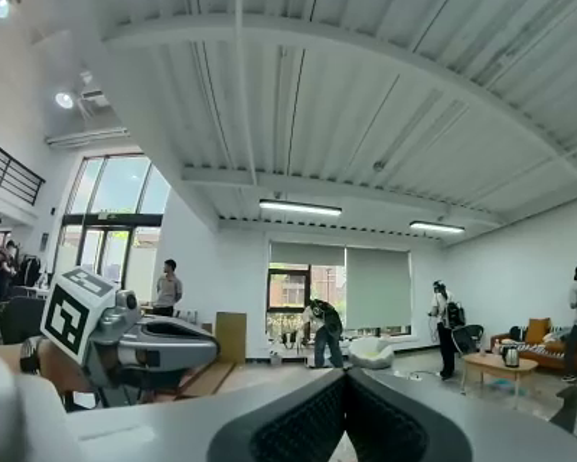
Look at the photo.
The depth of the surface at (414, 358) is 3.47 m.
The vector from the surface at (414, 358) to the surface at (395, 65) has a length of 4.75 m.
The distance from the camera to the surface at (346, 312) is 4.49 m.
From the lens, the surface at (470, 377) is about 2.02 m away.
A straight line from the surface at (250, 377) to the surface at (348, 208) would be 3.33 m long.
In camera coordinates, the surface at (515, 337) has a depth of 2.21 m.
The Euclidean distance from the surface at (470, 377) to the surface at (346, 312) measures 2.83 m.
